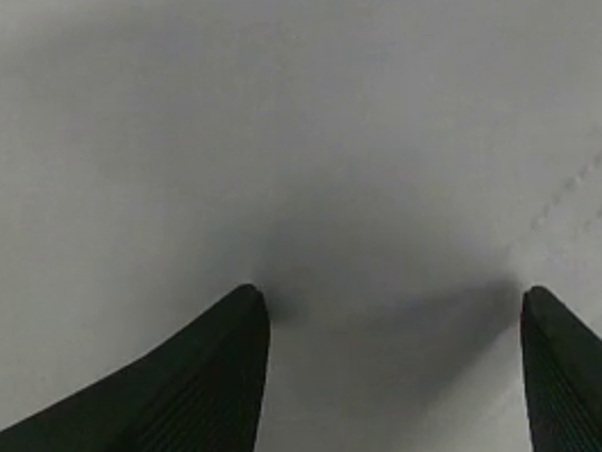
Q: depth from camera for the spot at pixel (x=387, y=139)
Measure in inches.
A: 5.7 inches
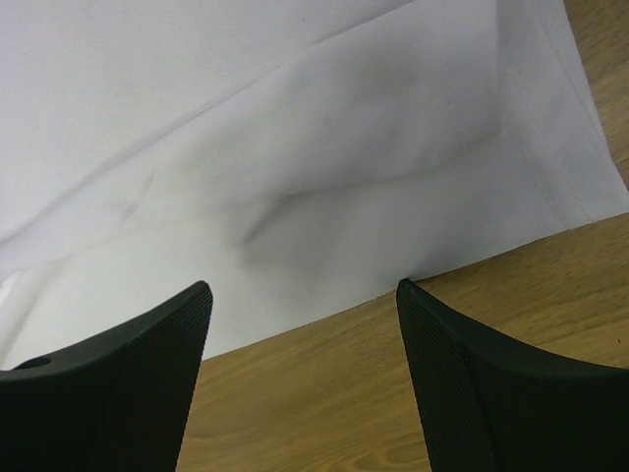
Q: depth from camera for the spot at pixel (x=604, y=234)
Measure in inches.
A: 4.9 inches
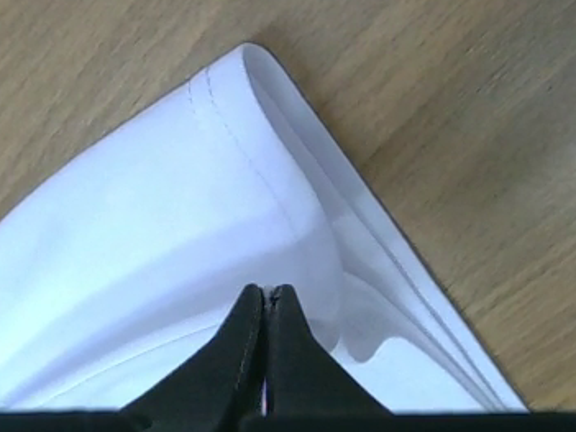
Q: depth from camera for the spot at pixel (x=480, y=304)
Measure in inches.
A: 7.5 inches
